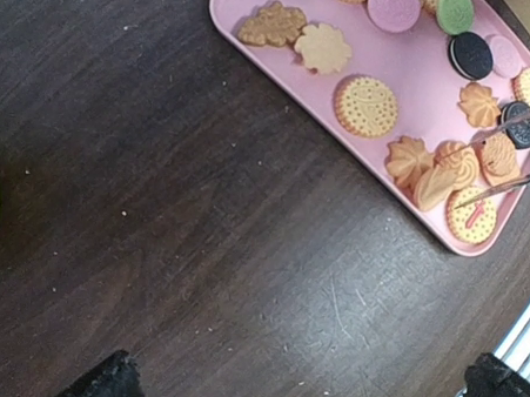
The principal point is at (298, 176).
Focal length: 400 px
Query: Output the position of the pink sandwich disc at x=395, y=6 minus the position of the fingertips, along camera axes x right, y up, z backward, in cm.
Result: (8.0, 19.6, -21.2)
